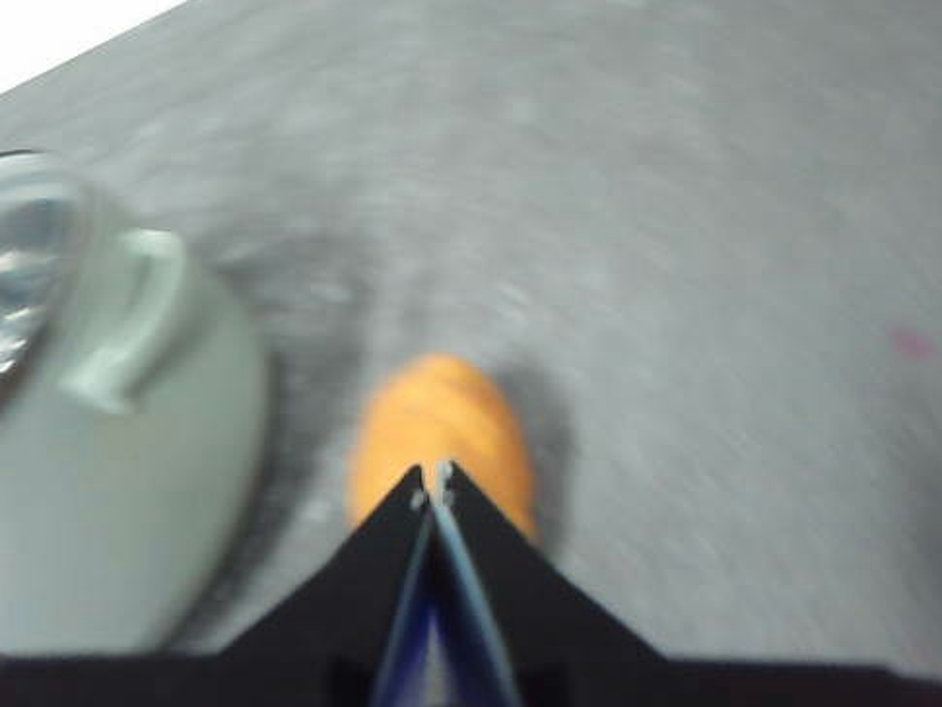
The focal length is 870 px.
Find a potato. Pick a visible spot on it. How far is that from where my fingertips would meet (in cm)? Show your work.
Where the fingertips would meet: pixel (434, 486), depth ~ 13.4 cm
Potato: pixel (439, 432), depth ~ 30.1 cm
Ahead = object depth - fingertip depth = 30.1 - 13.4 = 16.7 cm
Right of the fingertips ~ 0.2 cm
Down from the fingertips ~ 1.4 cm
Total distance = sqrt(ahead**2 + right**2 + down**2) = sqrt(16.7**2 + 0.2**2 + 1.4**2) = 16.8 cm
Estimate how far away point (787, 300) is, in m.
0.323
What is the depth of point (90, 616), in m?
0.327
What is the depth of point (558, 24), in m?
0.502
